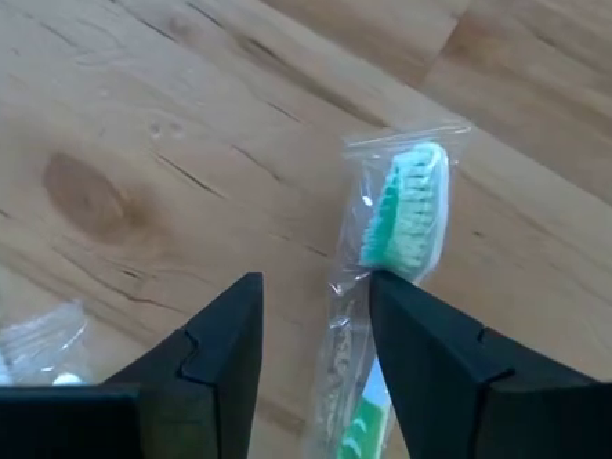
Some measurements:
[request] Give the end-effector-frame move to the green-bristled toothbrush at (399, 209), all three parts. (Unit: millimeters) Return JSON. Count right and down and forward as positive.
[reply] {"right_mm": 17, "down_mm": -19, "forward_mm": 2}
